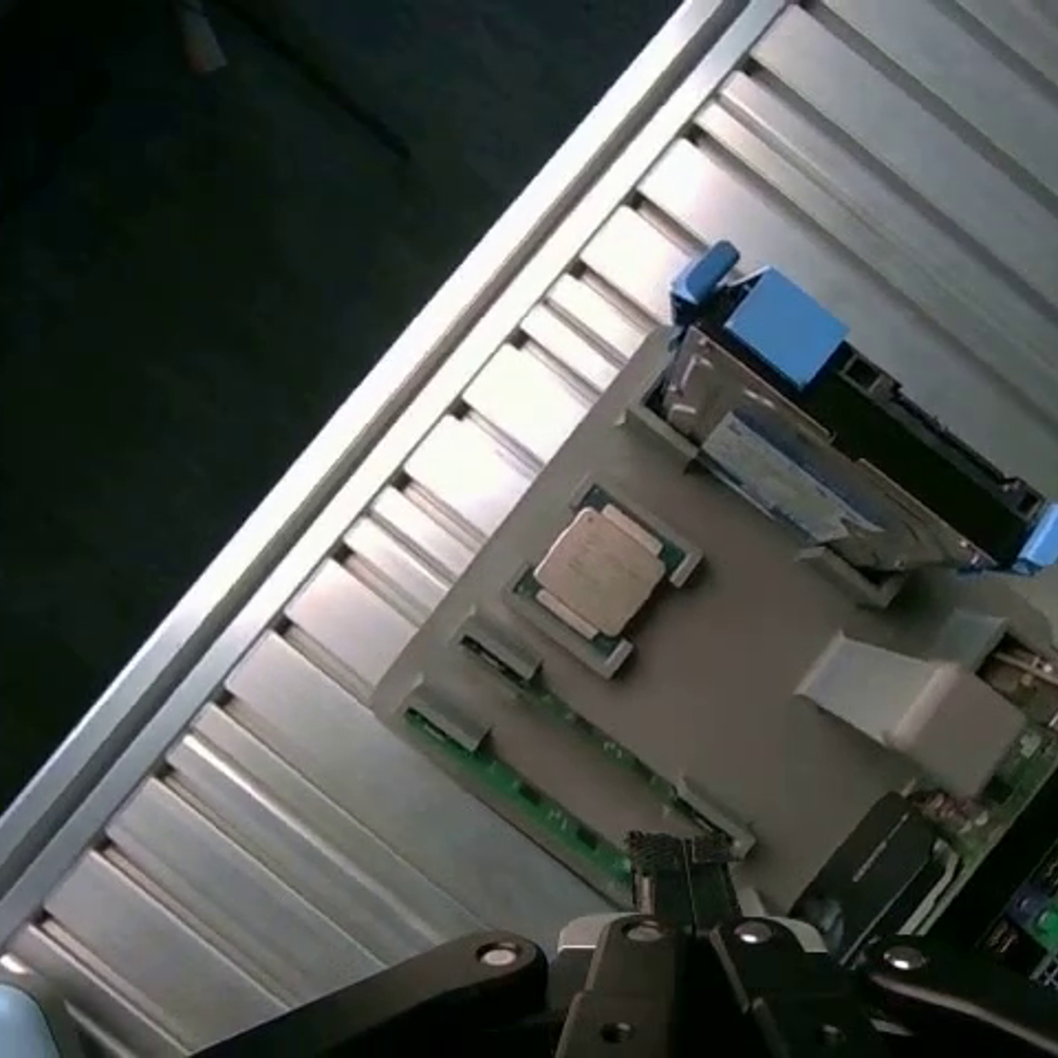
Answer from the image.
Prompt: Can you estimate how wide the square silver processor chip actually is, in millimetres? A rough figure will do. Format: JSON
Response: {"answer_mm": 43}

